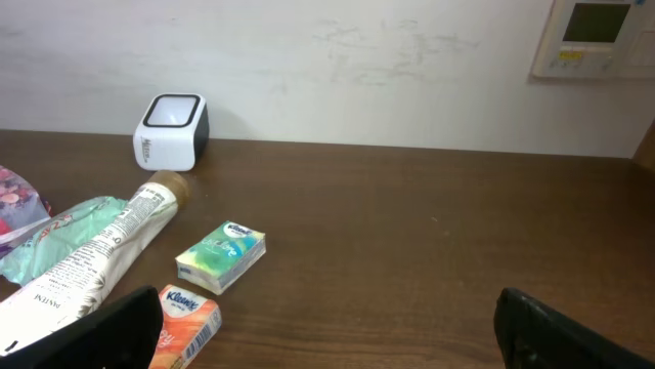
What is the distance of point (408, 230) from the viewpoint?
1.328 ft

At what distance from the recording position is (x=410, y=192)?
48.5 centimetres

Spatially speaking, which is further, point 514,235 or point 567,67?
point 567,67

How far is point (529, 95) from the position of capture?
1.896 feet

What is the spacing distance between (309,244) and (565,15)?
528 mm

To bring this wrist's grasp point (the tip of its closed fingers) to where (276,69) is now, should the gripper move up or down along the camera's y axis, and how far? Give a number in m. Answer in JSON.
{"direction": "up", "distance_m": 0.230}

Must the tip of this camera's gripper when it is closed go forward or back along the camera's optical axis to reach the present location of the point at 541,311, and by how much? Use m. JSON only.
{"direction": "back", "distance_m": 0.019}

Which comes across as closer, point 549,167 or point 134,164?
point 134,164

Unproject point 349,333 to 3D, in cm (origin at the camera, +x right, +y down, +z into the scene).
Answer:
(2.1, 12.6, 27.7)

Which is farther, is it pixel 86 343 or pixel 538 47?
pixel 538 47

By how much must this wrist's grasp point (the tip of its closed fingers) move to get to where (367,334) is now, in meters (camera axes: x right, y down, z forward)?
(0.036, 0.092, 0.182)

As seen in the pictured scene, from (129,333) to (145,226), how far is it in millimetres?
291

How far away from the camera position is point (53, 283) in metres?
0.269

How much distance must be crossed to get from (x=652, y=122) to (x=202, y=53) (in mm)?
807

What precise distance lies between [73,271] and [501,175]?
57.7 cm

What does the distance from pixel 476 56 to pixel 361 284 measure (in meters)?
0.440

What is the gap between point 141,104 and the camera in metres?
0.606

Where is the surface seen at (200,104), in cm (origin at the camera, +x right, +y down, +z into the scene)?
(-20.3, -12.9, 54.1)

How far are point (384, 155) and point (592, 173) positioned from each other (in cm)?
35.5

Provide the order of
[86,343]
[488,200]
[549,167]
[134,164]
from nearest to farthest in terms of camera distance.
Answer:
1. [86,343]
2. [488,200]
3. [134,164]
4. [549,167]

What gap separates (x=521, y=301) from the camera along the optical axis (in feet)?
0.271

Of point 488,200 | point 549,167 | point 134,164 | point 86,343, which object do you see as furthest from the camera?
point 549,167

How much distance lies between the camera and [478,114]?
0.598 m

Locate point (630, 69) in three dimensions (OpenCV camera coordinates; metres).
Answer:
(0.510, -0.190, 0.548)

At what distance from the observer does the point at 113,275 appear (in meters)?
0.299

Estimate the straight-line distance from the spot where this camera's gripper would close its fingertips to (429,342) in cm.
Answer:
22.0

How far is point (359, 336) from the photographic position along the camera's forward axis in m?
0.275
